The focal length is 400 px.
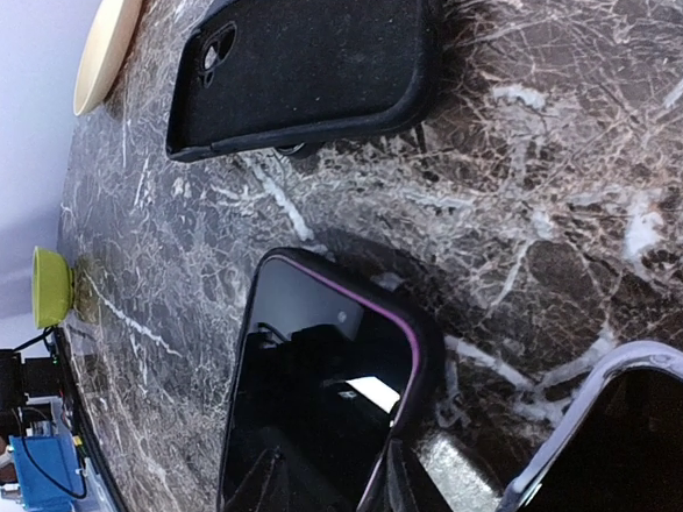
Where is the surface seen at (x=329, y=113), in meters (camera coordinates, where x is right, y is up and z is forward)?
(-0.004, 0.044, 0.118)

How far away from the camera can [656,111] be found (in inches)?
2.72

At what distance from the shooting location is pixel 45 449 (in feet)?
1.965

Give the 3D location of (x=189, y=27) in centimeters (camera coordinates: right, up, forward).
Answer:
(-10.6, 16.1, 23.6)

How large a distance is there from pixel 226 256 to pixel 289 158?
0.188ft

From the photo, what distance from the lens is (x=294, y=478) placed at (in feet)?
0.407

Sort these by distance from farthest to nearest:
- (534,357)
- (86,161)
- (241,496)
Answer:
(86,161), (534,357), (241,496)

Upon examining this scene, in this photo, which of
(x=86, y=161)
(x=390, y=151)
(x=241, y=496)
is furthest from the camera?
(x=86, y=161)

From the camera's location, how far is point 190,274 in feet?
0.669

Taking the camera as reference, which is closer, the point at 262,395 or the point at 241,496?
the point at 241,496

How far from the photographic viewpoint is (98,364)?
0.350 meters

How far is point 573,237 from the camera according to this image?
8.4 centimetres

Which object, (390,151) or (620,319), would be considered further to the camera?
(390,151)

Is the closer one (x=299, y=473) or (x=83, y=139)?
(x=299, y=473)

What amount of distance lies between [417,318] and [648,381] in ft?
0.193

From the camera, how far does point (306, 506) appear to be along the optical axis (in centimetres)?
12.0

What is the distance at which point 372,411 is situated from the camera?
105 millimetres

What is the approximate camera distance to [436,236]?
0.109m

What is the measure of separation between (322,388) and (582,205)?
0.292 ft

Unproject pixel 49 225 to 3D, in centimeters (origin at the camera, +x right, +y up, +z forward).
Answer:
(-52.7, 5.8, 58.7)

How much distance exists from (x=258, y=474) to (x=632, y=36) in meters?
0.137

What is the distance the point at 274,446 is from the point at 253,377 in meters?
0.027

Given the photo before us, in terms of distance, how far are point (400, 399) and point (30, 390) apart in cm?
60.7
